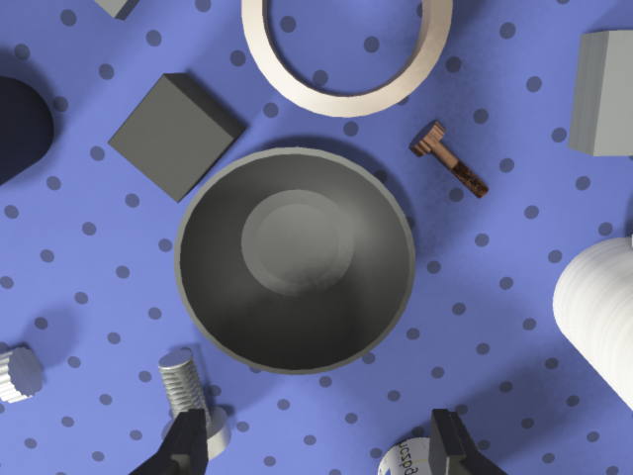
Input: Tell me which of the cube at (176, 135) and the bolt at (192, 397) is more distant from the lens.
Output: The bolt.
Input: The bolt at (192, 397) to the cube at (176, 135), how far? No need to be exact.
Output: 15 centimeters.
Input: Range to the bowl at (294, 261)? No need to be exact.
Output: 30 centimeters.
Input: what is distance of the point at (112, 209) to the camera
No need to be exact.
Output: 30 centimeters.
Input: how far away is the point at (50, 407) from the bowl at (294, 261)
No need to be exact.
Output: 18 centimeters.
Input: How much farther off is the point at (591, 391) than the point at (128, 9)? No need to be exact.
Output: 7 centimeters.
